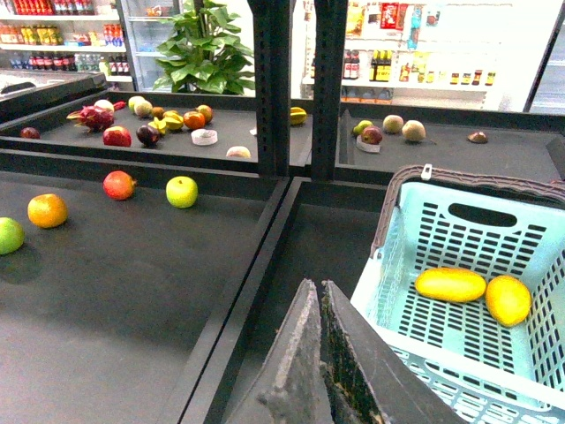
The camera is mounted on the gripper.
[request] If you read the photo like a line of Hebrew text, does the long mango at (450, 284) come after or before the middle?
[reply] before
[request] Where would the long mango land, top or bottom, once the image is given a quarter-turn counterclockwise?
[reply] top
